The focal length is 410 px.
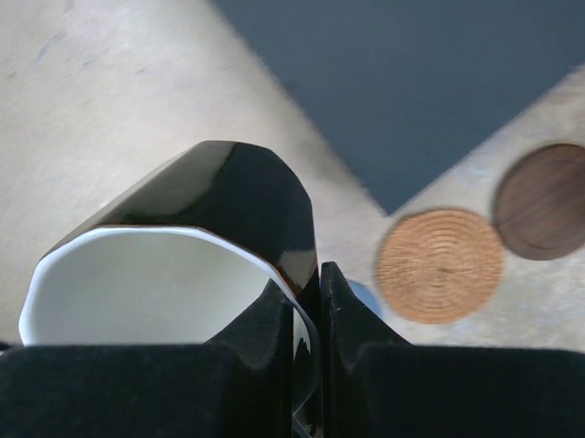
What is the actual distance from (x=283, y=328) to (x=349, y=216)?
22.4 centimetres

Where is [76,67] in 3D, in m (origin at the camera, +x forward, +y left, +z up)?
(0.276, 0.141, 0.099)

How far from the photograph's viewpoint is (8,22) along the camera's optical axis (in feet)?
0.88

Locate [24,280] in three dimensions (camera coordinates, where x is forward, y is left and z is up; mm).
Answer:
(323, 206, -48)

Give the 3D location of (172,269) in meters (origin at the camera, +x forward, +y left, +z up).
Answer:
(0.146, 0.042, -0.018)

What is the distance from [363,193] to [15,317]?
29.0cm

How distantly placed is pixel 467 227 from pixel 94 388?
0.31m

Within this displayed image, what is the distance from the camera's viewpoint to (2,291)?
1.069ft

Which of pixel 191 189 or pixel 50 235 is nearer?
pixel 191 189

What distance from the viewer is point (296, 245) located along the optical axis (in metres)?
0.13

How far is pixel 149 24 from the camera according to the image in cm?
26.8

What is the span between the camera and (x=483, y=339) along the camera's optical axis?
13.23 inches

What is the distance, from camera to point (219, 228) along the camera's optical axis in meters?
0.10

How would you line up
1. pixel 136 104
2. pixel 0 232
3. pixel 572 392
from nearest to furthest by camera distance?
pixel 572 392 < pixel 136 104 < pixel 0 232

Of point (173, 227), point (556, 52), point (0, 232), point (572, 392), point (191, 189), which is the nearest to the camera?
point (572, 392)

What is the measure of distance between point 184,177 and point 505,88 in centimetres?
20.1

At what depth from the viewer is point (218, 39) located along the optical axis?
0.27 m

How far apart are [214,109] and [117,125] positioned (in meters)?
0.07

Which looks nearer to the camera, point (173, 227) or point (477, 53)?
point (173, 227)

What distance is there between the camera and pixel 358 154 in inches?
9.71

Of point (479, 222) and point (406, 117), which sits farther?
point (479, 222)

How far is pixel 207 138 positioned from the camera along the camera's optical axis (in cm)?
28.9

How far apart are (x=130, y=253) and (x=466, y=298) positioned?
0.27 m
